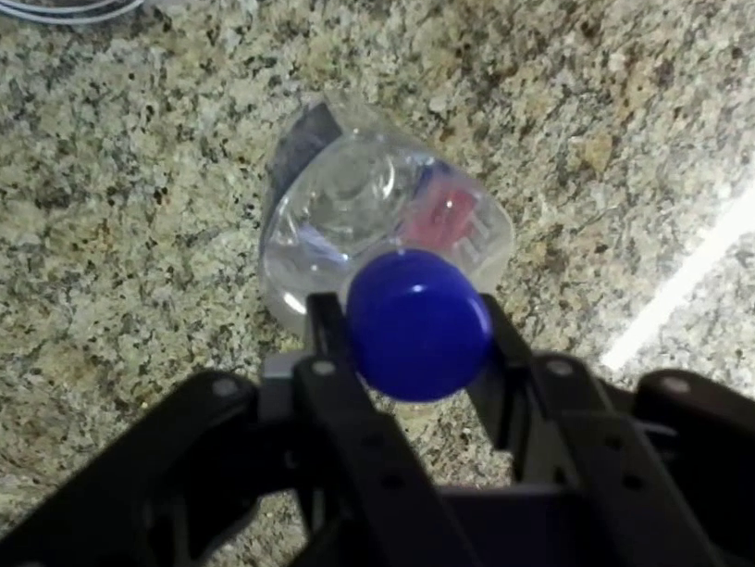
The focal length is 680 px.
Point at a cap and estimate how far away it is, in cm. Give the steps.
Pixel: (416, 315)
Endpoints: (403, 249), (435, 399)
Size in the image = √((435 - 403)² + (399 - 249)²) = 153 px
Real size ≈ 3.4 cm
Depth = focal length · real size / size in the image = 680 · 3.4 / 153 = 15.1 cm
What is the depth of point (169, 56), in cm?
37.7
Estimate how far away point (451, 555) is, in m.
0.074
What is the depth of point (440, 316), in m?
0.145
